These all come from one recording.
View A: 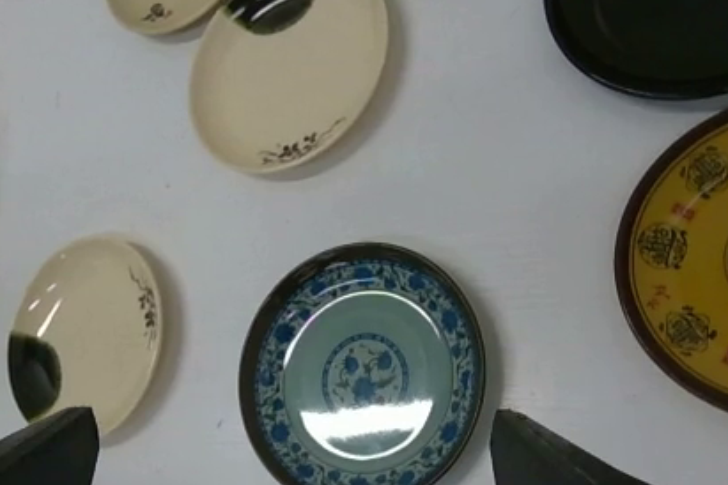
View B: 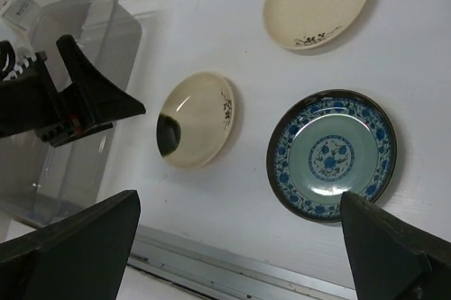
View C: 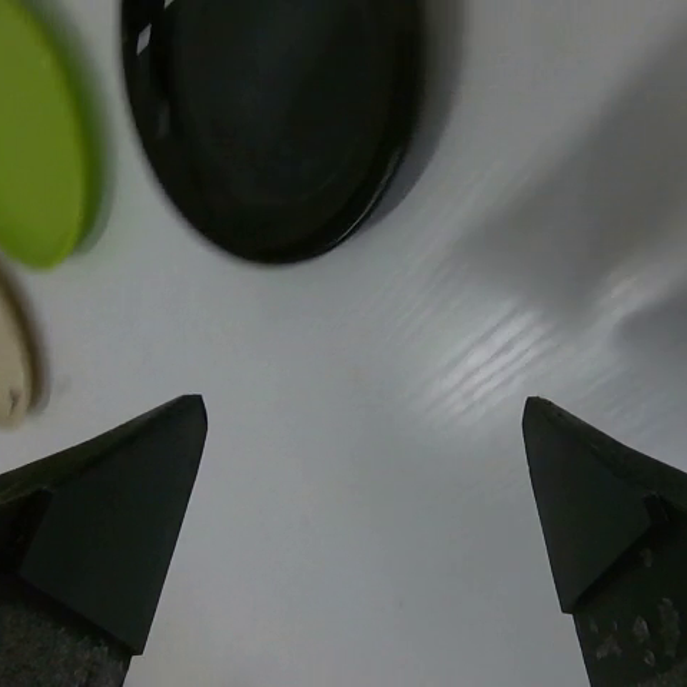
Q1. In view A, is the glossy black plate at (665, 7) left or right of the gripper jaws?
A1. right

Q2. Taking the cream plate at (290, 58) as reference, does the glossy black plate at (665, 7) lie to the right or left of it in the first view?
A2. right

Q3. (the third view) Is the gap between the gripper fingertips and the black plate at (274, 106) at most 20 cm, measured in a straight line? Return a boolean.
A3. true

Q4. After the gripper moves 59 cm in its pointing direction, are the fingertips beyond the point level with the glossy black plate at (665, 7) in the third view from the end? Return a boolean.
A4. true

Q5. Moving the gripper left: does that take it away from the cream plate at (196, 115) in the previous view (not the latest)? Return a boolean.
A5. false

